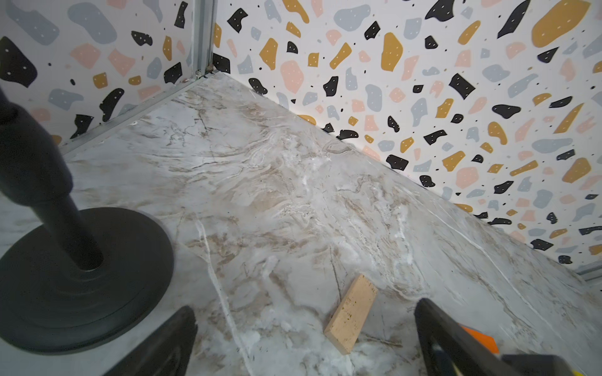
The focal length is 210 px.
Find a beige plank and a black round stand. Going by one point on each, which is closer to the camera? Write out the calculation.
Beige plank: at (351, 315), depth ≈ 24.0 cm
Black round stand: at (81, 280), depth ≈ 16.4 cm
Comparison: 16.4 < 24.0
Closer to the camera: black round stand
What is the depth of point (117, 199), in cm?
22.8
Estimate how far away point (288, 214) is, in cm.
30.8
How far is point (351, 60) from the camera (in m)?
0.435
